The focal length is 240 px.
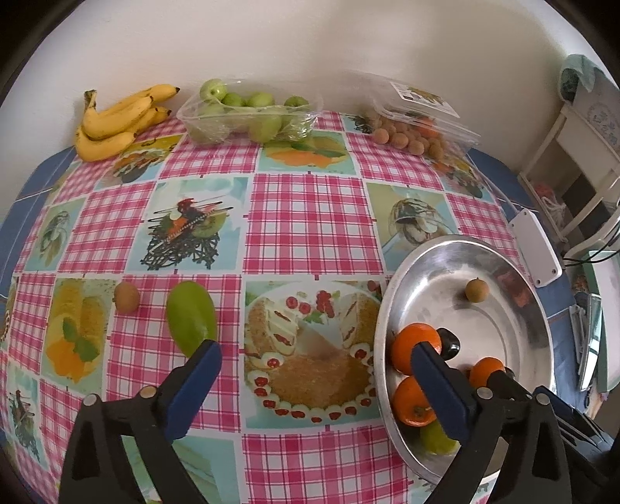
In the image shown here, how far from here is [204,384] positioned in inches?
3.34

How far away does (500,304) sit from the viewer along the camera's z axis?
0.20m

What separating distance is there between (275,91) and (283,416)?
1.359 ft

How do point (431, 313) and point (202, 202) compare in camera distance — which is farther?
point (202, 202)

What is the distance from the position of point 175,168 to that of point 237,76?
19.8 centimetres

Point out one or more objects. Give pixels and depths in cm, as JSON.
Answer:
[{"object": "green mango", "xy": [191, 318], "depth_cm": 13.5}, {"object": "steel bowl", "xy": [512, 271], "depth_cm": 19.4}, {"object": "small brown fruit", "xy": [126, 297], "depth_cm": 14.2}]

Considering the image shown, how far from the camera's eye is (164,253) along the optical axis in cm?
18.5

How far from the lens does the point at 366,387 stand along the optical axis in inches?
6.22

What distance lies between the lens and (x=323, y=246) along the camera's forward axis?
208 mm

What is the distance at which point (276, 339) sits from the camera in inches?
6.58

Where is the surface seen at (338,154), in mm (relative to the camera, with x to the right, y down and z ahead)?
(31, -150, 273)

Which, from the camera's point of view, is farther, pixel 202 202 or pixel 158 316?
pixel 202 202

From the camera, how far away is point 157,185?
218 millimetres

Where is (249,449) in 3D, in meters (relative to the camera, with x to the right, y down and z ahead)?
(-0.044, 0.121, 0.126)

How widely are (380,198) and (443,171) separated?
0.498ft

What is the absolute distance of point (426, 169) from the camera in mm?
290

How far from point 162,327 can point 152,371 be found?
37mm

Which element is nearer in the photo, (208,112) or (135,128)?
(208,112)
